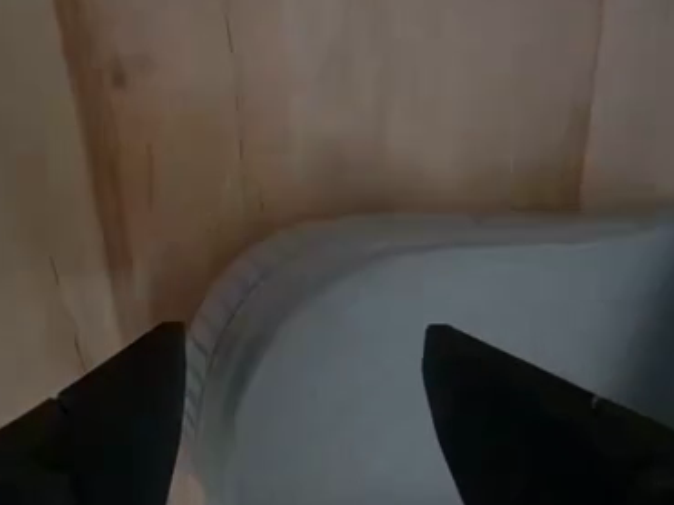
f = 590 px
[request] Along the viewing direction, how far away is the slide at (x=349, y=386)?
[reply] 6.2 inches
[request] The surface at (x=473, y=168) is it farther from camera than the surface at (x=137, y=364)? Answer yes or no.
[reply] yes
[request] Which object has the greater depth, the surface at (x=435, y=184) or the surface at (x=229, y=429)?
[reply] the surface at (x=435, y=184)
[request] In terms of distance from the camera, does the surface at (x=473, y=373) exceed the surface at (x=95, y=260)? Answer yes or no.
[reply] no
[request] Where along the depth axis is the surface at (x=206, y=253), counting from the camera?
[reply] 5.4 inches
